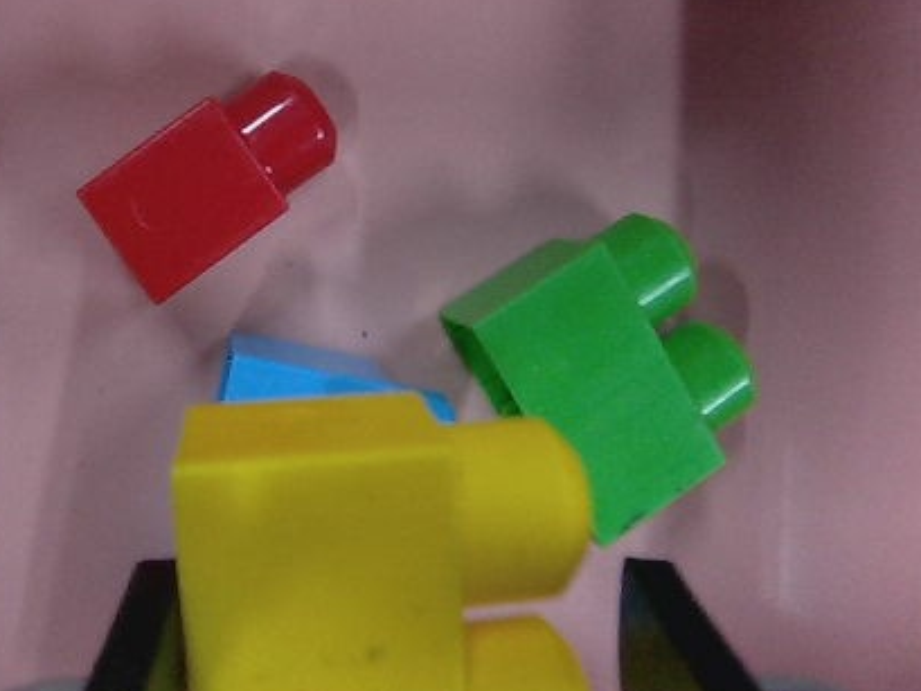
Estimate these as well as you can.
For the fingers to line up with the light-blue block at (266, 368), the hand should shift 2.9 cm left.
Getting the TCP in line with the green block at (557, 334) takes 4.0 cm right and 2.1 cm up.
The tool-frame vertical offset from the gripper line to the light-blue block at (266, 368) comes out to 1.4 cm up.
